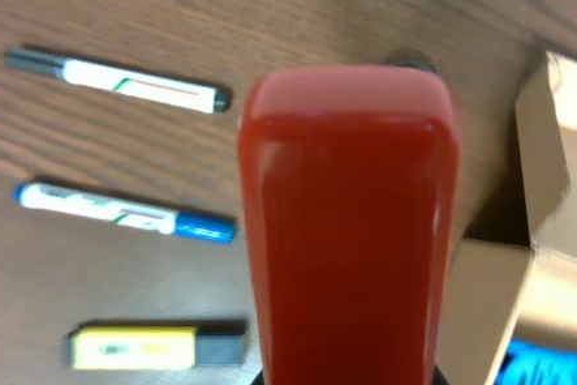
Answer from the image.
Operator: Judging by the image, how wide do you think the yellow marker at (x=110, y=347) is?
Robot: About 28 mm across.
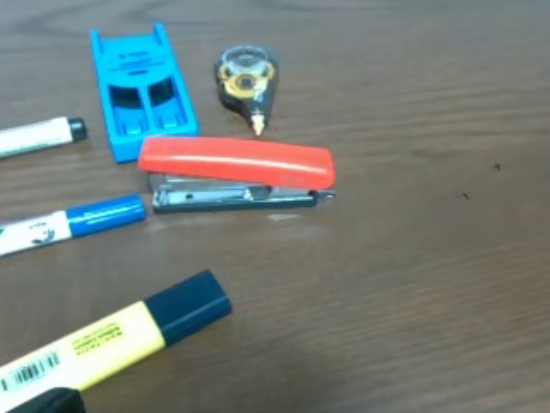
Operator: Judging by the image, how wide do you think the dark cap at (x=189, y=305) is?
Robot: About 22 mm across.
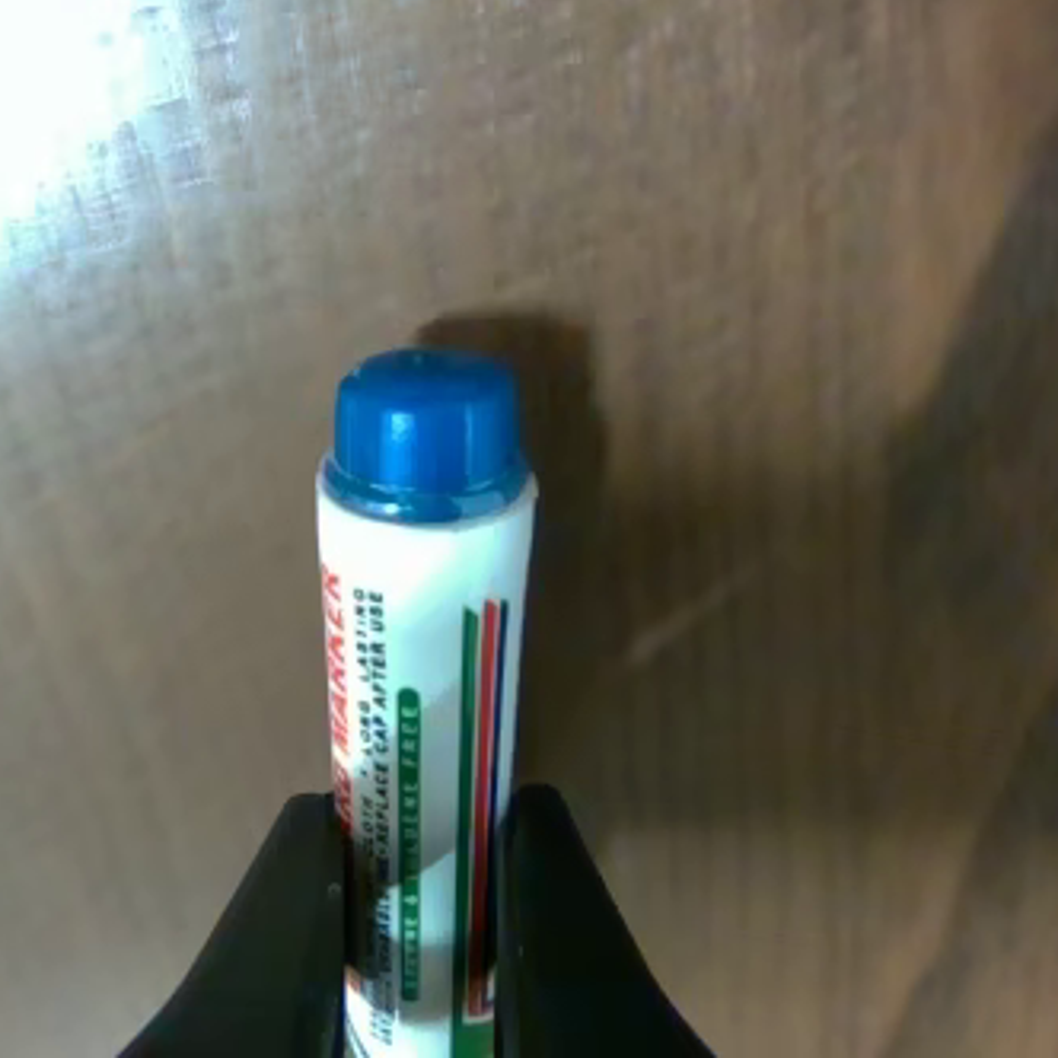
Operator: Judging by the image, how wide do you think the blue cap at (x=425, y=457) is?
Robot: About 12 mm across.
